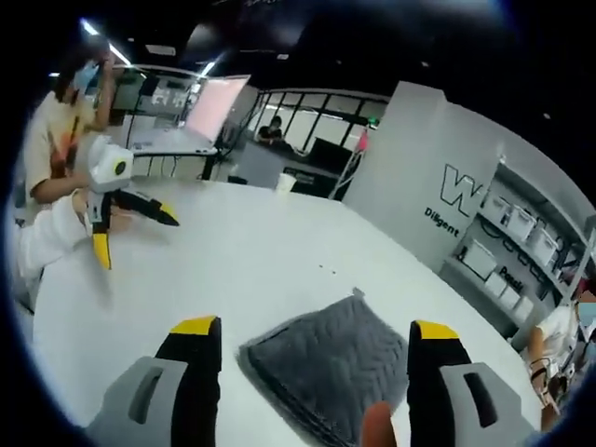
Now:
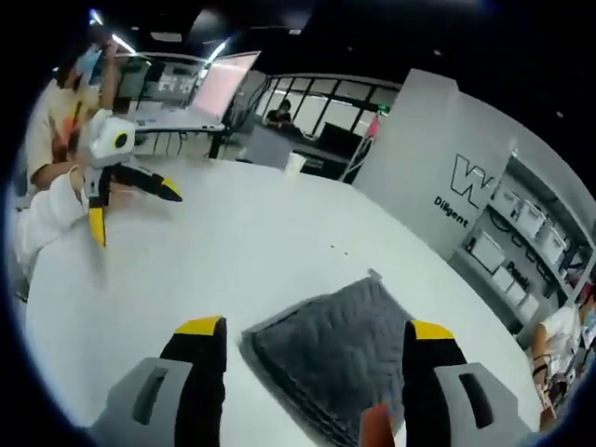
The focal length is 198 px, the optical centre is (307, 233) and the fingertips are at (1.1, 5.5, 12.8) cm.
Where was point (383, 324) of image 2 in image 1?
[365, 337]
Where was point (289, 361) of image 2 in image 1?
[281, 371]
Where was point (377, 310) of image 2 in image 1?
[360, 324]
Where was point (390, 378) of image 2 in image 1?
[371, 384]
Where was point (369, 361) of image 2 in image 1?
[351, 370]
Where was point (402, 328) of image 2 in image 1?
[384, 340]
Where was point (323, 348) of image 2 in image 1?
[310, 359]
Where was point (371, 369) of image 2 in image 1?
[353, 376]
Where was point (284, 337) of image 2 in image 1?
[276, 350]
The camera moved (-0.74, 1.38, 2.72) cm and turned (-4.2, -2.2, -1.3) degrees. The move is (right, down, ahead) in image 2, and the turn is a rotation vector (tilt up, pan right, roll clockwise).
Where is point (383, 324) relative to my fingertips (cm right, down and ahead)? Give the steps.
Same point in image 1: (365, 337)
Lens distortion: too large to triangulate
Estimated depth: about 19.6 cm
Right of the camera: about 8.5 cm
Down from the camera: about 10.3 cm
From the fingertips = (right, down, depth) - fingertips = (8.5, 10.3, 19.6) - (1.1, 5.5, 12.8) = (7.4, 4.8, 6.8) cm
Between the fingers? no
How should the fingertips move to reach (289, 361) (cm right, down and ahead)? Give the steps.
Same point in image 1: (281, 371)
Lens distortion: too large to triangulate
Estimated depth: about 14.3 cm
Right of the camera: about -1.6 cm
Down from the camera: about 11.0 cm
From the fingertips = (right, down, depth) - fingertips = (-1.6, 11.0, 14.3) - (1.1, 5.5, 12.8) = (-2.7, 5.5, 1.5) cm
Between the fingers? no
